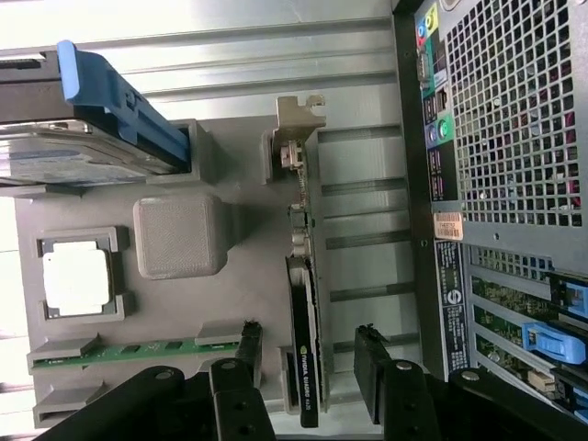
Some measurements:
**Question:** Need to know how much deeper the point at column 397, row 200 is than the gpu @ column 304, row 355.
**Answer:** About 3.2 inches

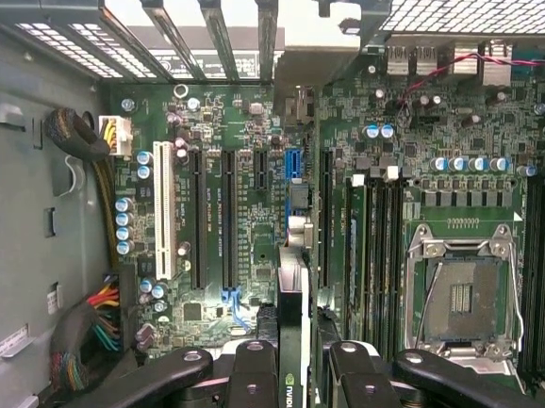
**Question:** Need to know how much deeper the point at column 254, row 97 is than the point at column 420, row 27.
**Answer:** About 1.7 inches

